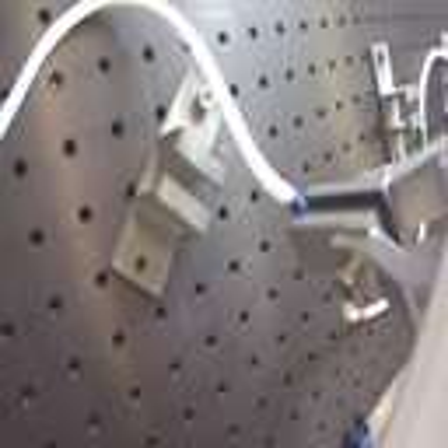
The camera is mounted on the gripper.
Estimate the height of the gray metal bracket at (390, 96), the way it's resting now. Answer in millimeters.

It stands 28 mm high.

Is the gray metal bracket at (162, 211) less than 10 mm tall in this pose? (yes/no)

no

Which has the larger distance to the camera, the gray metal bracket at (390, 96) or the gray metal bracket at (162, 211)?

Farther: the gray metal bracket at (390, 96)

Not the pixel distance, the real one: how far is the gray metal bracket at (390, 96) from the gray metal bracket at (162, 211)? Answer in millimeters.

About 235 mm apart.

